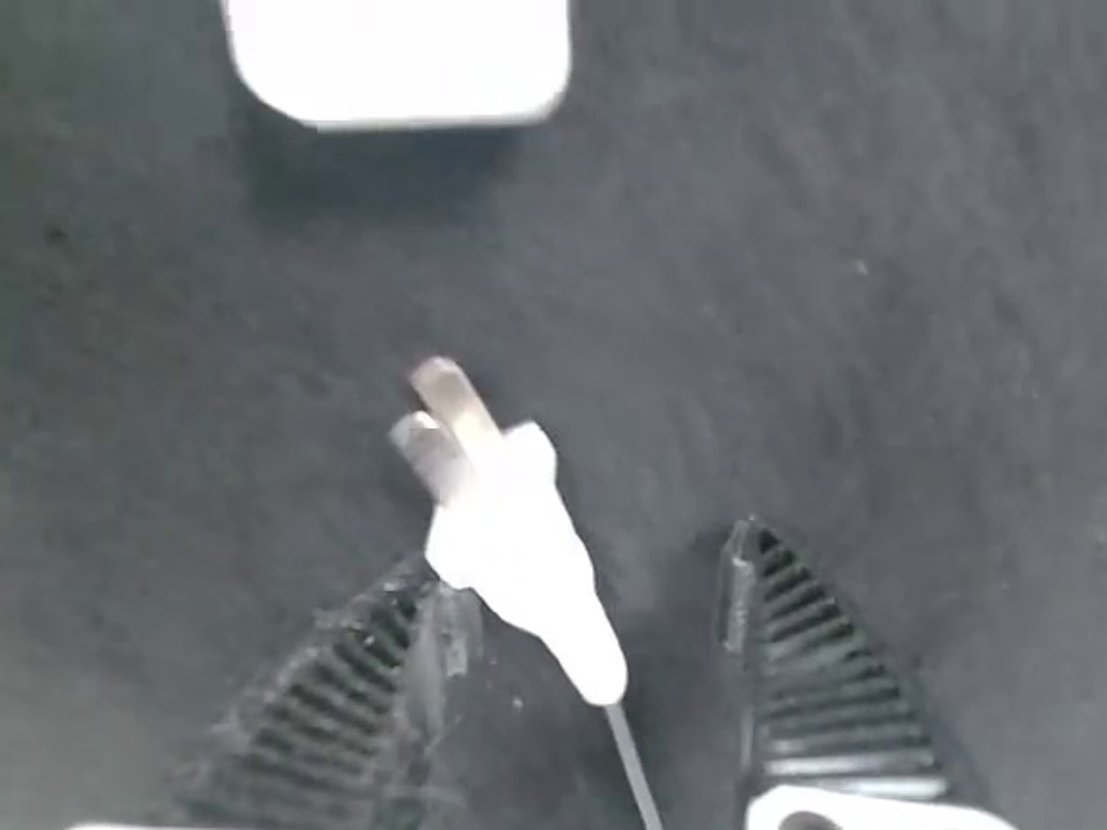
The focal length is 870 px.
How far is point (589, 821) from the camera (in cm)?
14.4
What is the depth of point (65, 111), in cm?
9.9
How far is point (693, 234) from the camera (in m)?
0.11
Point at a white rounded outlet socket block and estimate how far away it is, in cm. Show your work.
Pixel: (343, 65)
Endpoints: (236, 65), (568, 65)
Size in pixels = 568 - 236 = 332 px
Physical size: about 3.7 cm
Distance = focal length * physical size / size in pixels = 870 * 3.7 / 332 = 9.7 cm
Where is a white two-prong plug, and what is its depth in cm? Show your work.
Pixel: (505, 544)
Endpoints: (428, 563), (568, 516)
Size in pixels = sqrt((568 - 428)^2 + (563 - 516)^2) = 148 px
Physical size: about 2.0 cm
Distance = focal length * physical size / size in pixels = 870 * 2.0 / 148 = 11.8 cm
